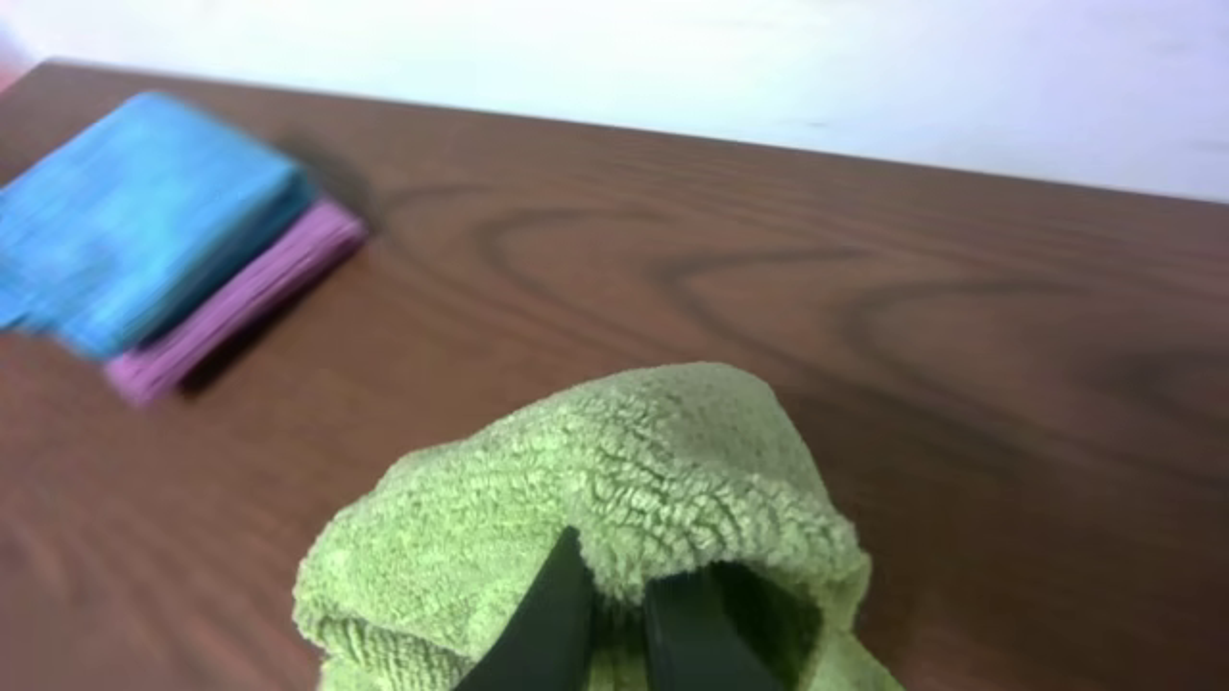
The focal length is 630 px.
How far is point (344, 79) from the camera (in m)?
0.481
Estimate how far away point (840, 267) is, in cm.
29.8
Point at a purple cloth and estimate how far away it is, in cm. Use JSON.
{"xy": [327, 233], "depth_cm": 35.5}
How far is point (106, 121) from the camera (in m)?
0.353
